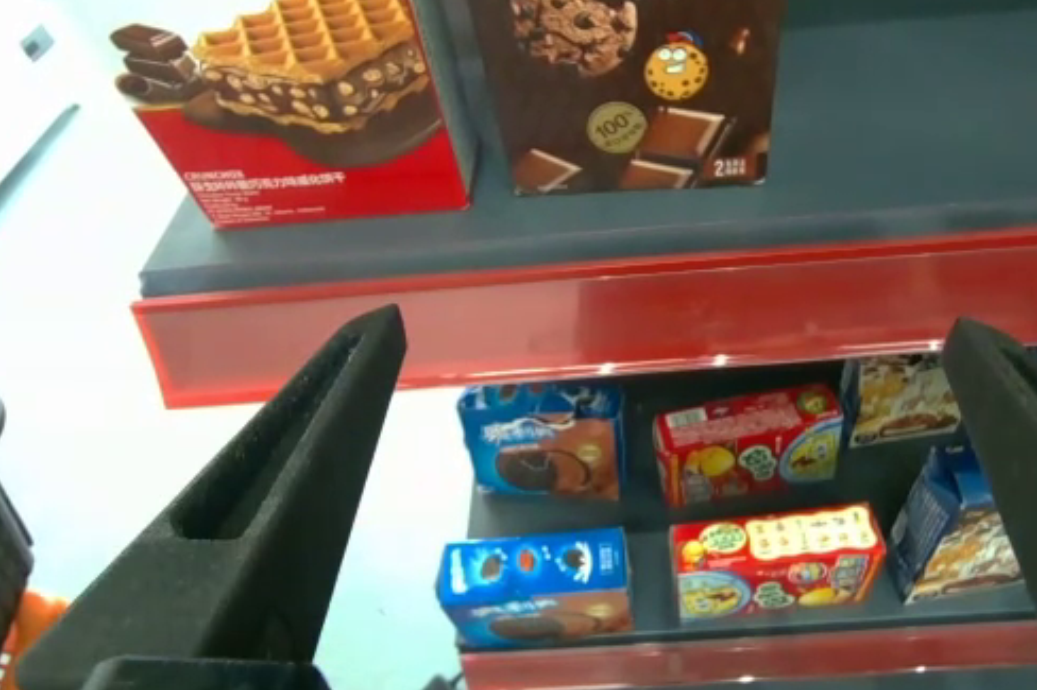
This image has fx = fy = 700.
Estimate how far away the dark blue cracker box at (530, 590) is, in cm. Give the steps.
True size ≈ 12.7 cm
Edge pixels: (439, 598), (627, 582)
Apparent size = √((627 - 439)² + (598 - 582)²) = 189 px
Depth = focal length · true size / apparent size = 700 · 12.7 / 189 = 47.0 cm
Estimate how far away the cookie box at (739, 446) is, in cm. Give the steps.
True size ≈ 14.3 cm
Edge pixels: (657, 460), (839, 430)
Apparent size = √((839 - 657)² + (460 - 430)²) = 184 px
Depth = focal length · true size / apparent size = 700 · 14.3 / 184 = 54.4 cm
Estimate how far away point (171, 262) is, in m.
0.229
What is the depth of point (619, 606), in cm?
47.7
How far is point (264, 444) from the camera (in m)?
0.093
